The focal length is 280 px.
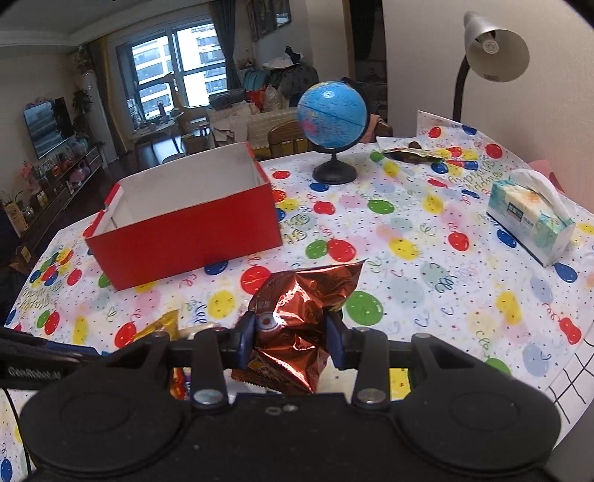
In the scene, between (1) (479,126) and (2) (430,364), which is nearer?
(2) (430,364)

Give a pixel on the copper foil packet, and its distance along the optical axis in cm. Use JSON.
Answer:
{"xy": [301, 314], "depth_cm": 13.6}

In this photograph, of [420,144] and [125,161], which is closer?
[420,144]

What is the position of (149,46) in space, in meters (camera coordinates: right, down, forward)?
(-2.431, -3.530, 3.274)

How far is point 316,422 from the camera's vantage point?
49mm

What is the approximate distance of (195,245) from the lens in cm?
36.9

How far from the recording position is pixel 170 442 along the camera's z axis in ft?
0.131

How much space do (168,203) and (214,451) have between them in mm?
558

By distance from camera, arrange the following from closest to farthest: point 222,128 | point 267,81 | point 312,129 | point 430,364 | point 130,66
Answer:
point 430,364 → point 312,129 → point 222,128 → point 267,81 → point 130,66

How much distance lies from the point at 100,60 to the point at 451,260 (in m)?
5.268

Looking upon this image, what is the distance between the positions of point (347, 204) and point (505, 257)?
0.291 meters

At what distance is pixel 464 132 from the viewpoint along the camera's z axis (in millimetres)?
564

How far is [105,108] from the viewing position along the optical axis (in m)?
3.384

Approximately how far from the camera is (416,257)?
36.4 centimetres

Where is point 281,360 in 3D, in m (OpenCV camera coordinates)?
(-0.005, 0.052, 0.126)

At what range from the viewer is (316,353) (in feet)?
0.432

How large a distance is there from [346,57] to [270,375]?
2.358m

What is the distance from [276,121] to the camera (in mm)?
1898
